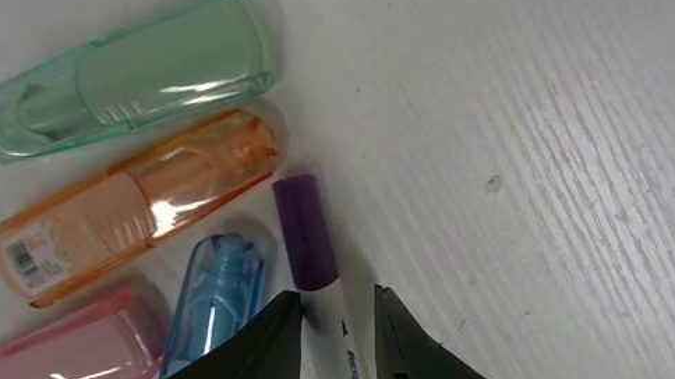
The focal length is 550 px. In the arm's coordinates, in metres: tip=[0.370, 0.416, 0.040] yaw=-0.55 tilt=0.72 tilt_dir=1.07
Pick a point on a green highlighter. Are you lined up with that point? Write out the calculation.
Green highlighter: at (201, 57)
Where the gripper would land if it went straight down: (338, 298)
Error right in the image ≈ -0.031 m
Error up in the image ≈ 0.063 m
Image right, in the arm's axes = (cos(yaw), sin(yaw)) = (cos(-0.55), sin(-0.55)) = (0.853, -0.523)
Image up, in the arm's axes = (-sin(yaw), cos(yaw)) = (0.523, 0.853)
Move = error right · image right + error up · image up = -0.031 · (0.853, -0.523) + 0.063 · (0.523, 0.853) = (0.007, 0.070) m
Target = tip + move = (0.370, 0.416) + (0.007, 0.070) = (0.377, 0.486) m
Distance to move = √(0.007² + 0.070²) = 0.070 m
Lined up (within 0.02 m)? 0.070 ≥ 0.02, so no
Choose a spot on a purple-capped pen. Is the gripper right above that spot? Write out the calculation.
Purple-capped pen: at (343, 372)
Where the gripper would land if it went straight down: (338, 298)
Error right in the image ≈ 0.002 m
Error up in the image ≈ -0.022 m
Image right, in the arm's axes = (cos(yaw), sin(yaw)) = (cos(-0.55), sin(-0.55)) = (0.853, -0.523)
Image up, in the arm's axes = (-sin(yaw), cos(yaw)) = (0.523, 0.853)
Move = error right · image right + error up · image up = 0.002 · (0.853, -0.523) + (-0.022) · (0.523, 0.853) = (-0.010, -0.020) m
Target = tip + move = (0.370, 0.416) + (-0.010, -0.020) = (0.360, 0.396) m
Distance to move = √((-0.010)² + (-0.020)²) = 0.022 m
Lined up (within 0.02 m)? 0.022 ≥ 0.02, so no
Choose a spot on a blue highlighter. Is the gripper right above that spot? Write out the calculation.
Blue highlighter: at (225, 268)
Where the gripper would land if it went straight down: (338, 298)
Error right in the image ≈ -0.030 m
Error up in the image ≈ 0.009 m
Image right, in the arm's axes = (cos(yaw), sin(yaw)) = (cos(-0.55), sin(-0.55)) = (0.853, -0.523)
Image up, in the arm's axes = (-sin(yaw), cos(yaw)) = (0.523, 0.853)
Move = error right · image right + error up · image up = -0.030 · (0.853, -0.523) + 0.009 · (0.523, 0.853) = (-0.021, 0.023) m
Target = tip + move = (0.370, 0.416) + (-0.021, 0.023) = (0.349, 0.439) m
Distance to move = √((-0.021)² + 0.023²) = 0.031 m
Lined up (within 0.02 m)? 0.031 ≥ 0.02, so no
